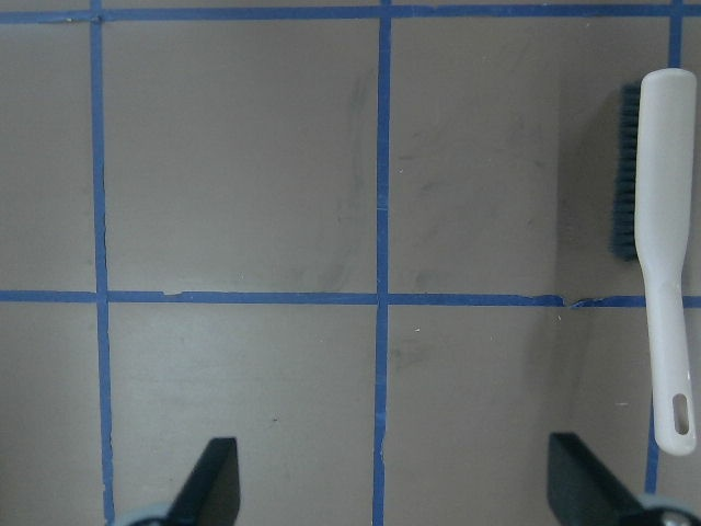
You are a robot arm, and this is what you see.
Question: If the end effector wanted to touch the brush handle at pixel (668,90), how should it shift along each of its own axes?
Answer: Right by 8.5in, then up by 6.4in, then forward by 8.6in

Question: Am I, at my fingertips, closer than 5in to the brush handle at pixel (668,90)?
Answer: No

